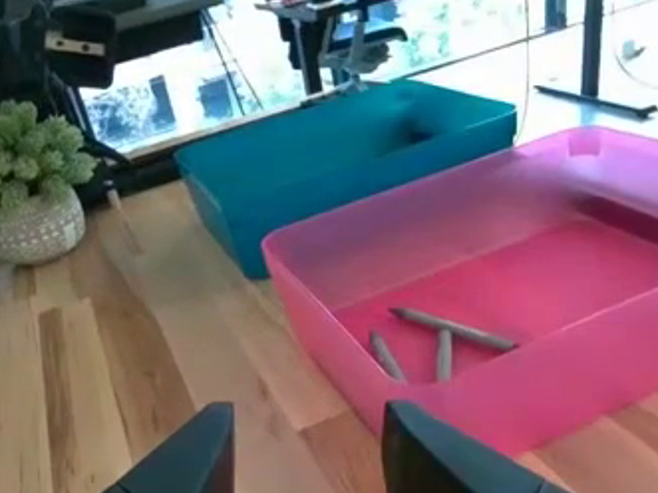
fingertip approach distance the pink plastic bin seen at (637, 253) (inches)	12.1
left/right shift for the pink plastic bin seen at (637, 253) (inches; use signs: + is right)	+9.3
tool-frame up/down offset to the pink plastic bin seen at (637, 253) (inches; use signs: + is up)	-2.0
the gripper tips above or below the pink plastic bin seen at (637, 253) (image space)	below
